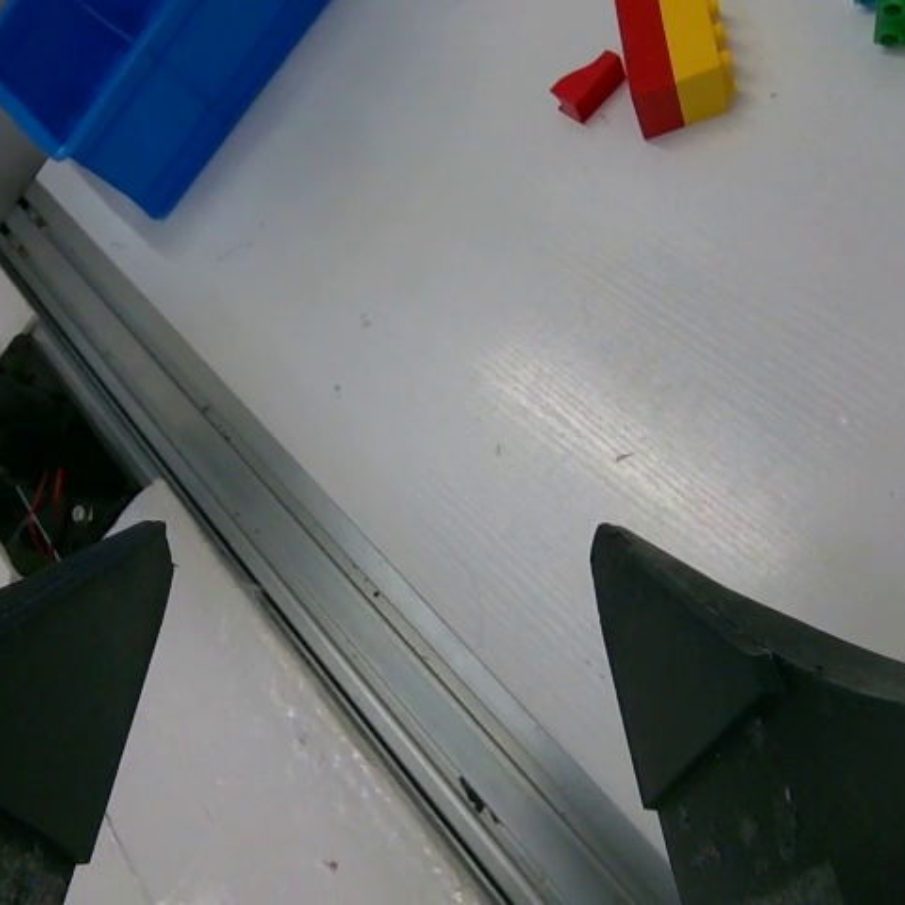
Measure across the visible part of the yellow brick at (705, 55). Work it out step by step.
Real size ≈ 2.4 cm
Endpoints: (671, 63), (728, 51)
Size in pixels = √((728 − 671)² + (63 − 51)²) = 58 px
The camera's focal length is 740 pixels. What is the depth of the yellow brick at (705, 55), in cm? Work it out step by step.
Distance from the camera = focal length × real size / size in pixels = 740 × 2.4 / 58 = 30.6 cm
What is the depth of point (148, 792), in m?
0.390
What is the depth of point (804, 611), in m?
0.273
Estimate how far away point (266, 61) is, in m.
0.497
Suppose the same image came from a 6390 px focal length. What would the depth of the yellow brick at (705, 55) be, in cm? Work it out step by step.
Distance from the camera = focal length × real size / size in pixels = 6390 × 2.4 / 58 = 264.4 cm
